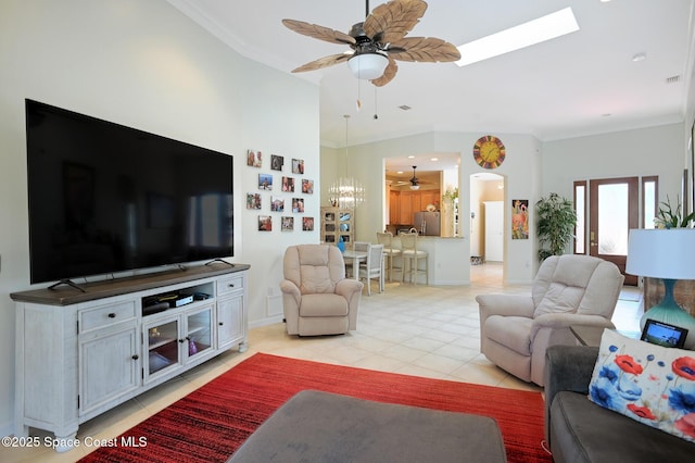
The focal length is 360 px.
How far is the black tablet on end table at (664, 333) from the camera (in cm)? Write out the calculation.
Endpoints: (642, 329), (685, 340)
Real size ≈ 23.1 cm
Size in pixels = √((685 − 642)² + (340 − 329)²) = 44 px
Distance = focal length × real size / size in pixels = 360 × 23.1 / 44 = 189.0 cm
